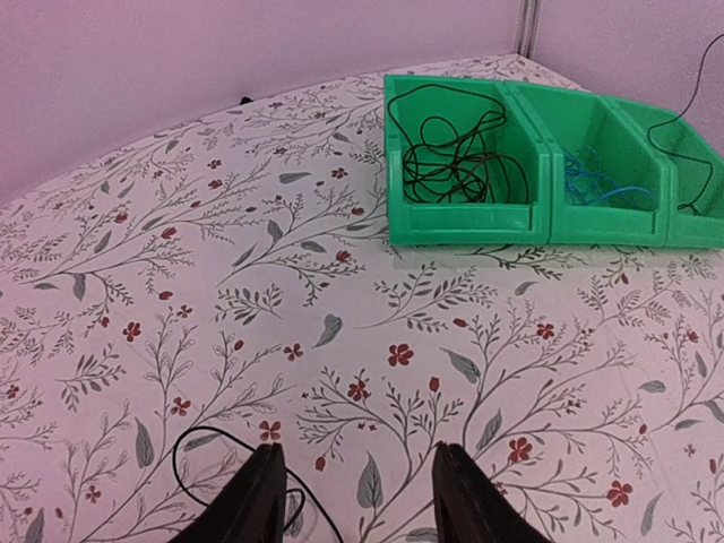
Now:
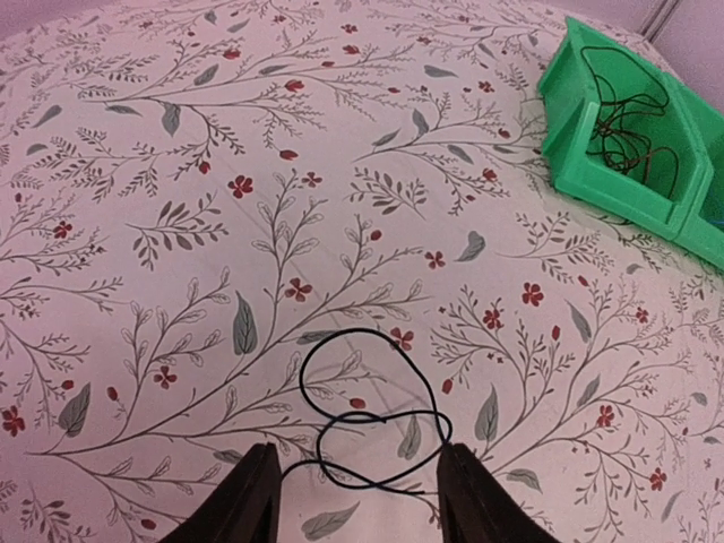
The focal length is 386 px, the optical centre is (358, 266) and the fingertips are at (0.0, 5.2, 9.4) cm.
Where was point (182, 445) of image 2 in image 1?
out of view
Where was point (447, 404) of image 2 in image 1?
[323, 480]
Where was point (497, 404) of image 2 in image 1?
[377, 470]
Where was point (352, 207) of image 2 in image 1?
[217, 326]
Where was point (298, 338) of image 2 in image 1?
[184, 447]
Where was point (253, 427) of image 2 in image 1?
[160, 525]
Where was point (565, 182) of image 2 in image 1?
[396, 236]
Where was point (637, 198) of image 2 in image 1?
[488, 219]
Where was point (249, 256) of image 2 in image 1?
[142, 387]
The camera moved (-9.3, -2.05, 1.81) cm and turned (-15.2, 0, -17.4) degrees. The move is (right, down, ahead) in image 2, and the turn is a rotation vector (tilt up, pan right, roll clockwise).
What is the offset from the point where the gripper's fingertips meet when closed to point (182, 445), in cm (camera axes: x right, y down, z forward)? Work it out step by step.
Match in image 1: out of view, so can't triangulate
Depth ≈ 16.6 cm
Right of the camera ≈ -8.8 cm
Down from the camera ≈ 9.0 cm
Offset = (right, down, depth) - fingertips = (-8.8, 9.0, 16.6) - (0.0, 5.2, 9.4) = (-8.8, 3.8, 7.2) cm
Between the fingers? no
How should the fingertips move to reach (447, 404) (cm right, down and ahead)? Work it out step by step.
Match in image 1: (323, 480)
Lens distortion: too large to triangulate
Depth ≈ 19.4 cm
Right of the camera ≈ 4.8 cm
Down from the camera ≈ 7.4 cm
Offset = (right, down, depth) - fingertips = (4.8, 7.4, 19.4) - (0.0, 5.2, 9.4) = (4.8, 2.2, 10.0) cm
Between the fingers? no
